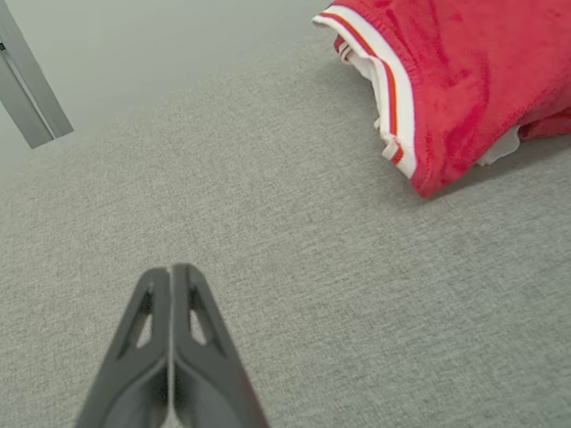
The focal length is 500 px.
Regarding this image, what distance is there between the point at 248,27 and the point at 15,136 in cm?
38.6

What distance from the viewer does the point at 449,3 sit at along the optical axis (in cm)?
28.7

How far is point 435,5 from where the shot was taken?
29.1 cm

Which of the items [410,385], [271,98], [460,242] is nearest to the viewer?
[410,385]

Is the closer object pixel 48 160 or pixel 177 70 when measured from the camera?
pixel 48 160

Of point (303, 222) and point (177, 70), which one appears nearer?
point (303, 222)

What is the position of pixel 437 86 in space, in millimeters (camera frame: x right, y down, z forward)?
(71, -61, 273)

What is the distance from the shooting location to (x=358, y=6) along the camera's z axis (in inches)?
12.49

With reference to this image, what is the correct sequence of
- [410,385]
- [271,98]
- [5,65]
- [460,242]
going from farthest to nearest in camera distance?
[5,65] → [271,98] → [460,242] → [410,385]

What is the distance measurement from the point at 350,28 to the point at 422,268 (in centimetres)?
15.5

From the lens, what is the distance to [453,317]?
0.209 meters

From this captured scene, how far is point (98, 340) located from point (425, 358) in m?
0.138

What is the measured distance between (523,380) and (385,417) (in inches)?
1.82

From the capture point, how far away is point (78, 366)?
0.213m

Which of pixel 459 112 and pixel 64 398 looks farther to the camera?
pixel 459 112

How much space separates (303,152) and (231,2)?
19.46 inches

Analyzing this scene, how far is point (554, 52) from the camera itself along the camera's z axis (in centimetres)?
24.9

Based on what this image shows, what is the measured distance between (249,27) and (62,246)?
55.1 cm

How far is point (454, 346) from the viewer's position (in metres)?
0.200

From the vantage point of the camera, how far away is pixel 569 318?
0.203 m

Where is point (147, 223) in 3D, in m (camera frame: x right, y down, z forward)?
(-0.078, 0.005, 0.281)

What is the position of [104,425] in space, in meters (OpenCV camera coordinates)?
(-0.024, 0.029, 0.063)

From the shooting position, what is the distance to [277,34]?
0.759 meters
